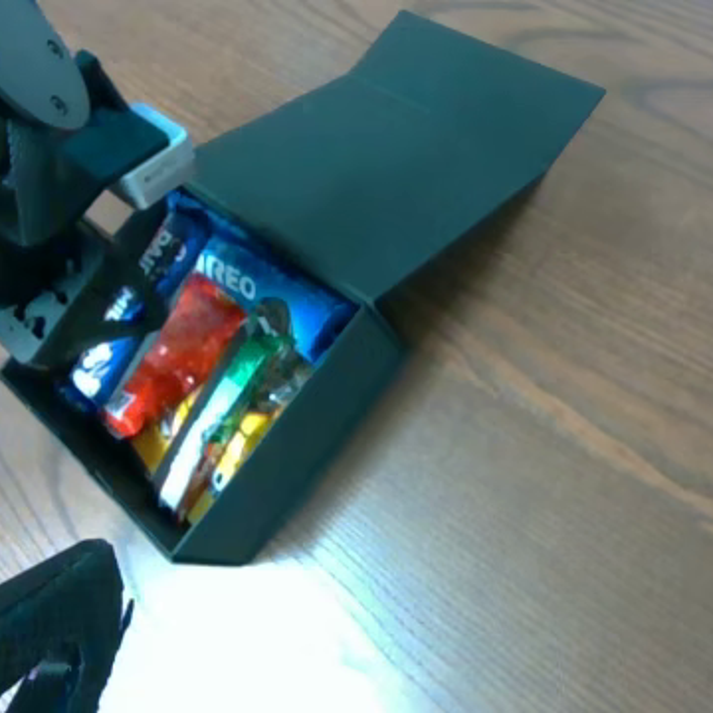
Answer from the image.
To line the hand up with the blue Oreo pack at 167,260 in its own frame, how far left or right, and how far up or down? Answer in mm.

It's 178mm left and 53mm down.

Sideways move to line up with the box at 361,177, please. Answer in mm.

Maybe 46mm left.

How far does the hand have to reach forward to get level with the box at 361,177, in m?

It's 0.382m.

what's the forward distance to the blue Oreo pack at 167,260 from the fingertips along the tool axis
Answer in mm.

The blue Oreo pack at 167,260 is 351mm ahead.

